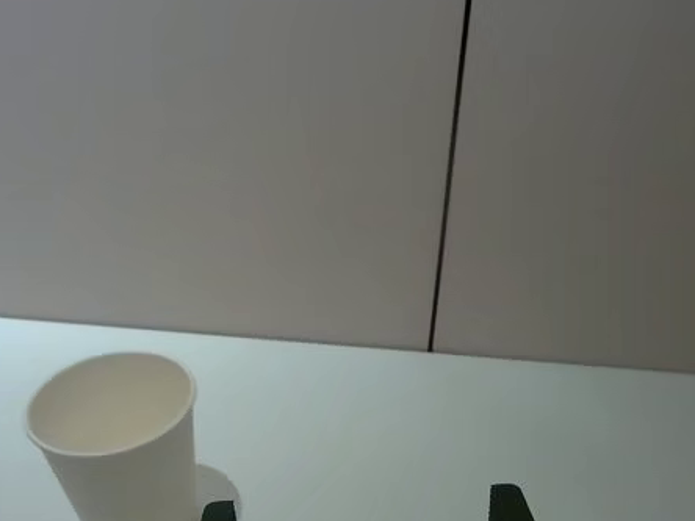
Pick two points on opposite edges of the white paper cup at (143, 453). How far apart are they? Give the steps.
Physical size ≈ 7.7 cm
Opposite edges: (68, 498), (192, 425)
Size in pixels = √((192 − 68)² + (498 − 425)²) = 144 px
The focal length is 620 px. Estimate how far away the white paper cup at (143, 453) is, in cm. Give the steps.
Distance = focal length × physical size / size in pixels = 620 × 7.7 / 144 = 33.2 cm
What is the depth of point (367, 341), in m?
0.563
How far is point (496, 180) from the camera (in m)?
0.462
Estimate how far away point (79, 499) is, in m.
0.333
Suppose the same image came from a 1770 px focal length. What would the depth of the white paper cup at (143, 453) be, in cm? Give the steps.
Distance = focal length × physical size / size in pixels = 1770 × 7.7 / 144 = 94.6 cm
